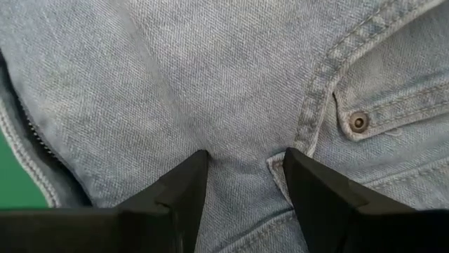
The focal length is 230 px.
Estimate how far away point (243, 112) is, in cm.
10.4
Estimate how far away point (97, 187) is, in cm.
10.4
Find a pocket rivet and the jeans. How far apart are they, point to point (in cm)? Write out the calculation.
Pocket rivet: pixel (359, 121), depth ≈ 11.2 cm
Jeans: pixel (153, 80), depth ≈ 10.0 cm
Offset across the image ≈ 10.0 cm
Depth offset = 11.2 − 10.0 = 1.2 cm
Distance = √(offset across the image² + depth offset²) = √(10.0² + 1.2²) = 10.1 cm
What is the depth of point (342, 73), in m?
0.10
